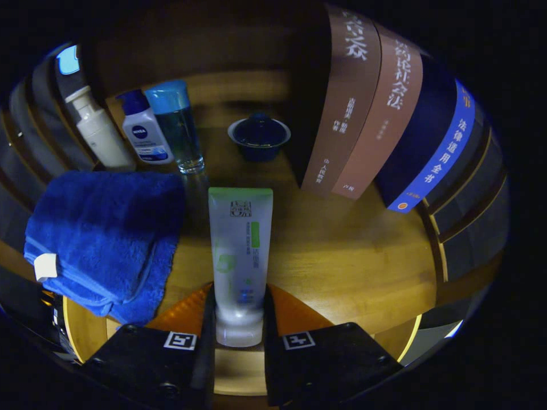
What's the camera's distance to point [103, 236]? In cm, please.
Looks like 9.6 centimeters.

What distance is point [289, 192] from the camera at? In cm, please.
Roughly 21.5 centimeters.

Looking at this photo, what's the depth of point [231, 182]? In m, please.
Approximately 0.218 meters.

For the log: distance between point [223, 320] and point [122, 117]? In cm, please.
It comes to 39.4 centimeters.

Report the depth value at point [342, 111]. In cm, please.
Approximately 11.7 centimeters.

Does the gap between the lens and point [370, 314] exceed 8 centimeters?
Yes.

